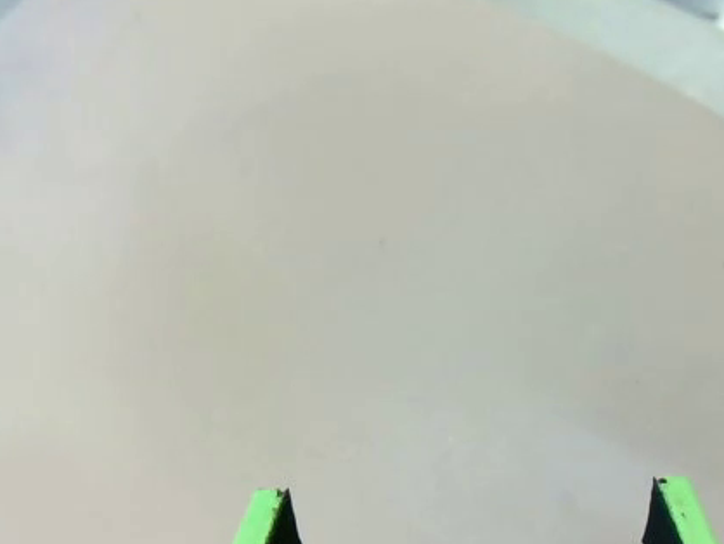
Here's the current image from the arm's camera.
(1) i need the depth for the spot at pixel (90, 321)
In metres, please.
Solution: 0.418 meters
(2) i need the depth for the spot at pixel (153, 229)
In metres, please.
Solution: 0.439 meters
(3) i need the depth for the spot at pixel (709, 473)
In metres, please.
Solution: 0.261 meters
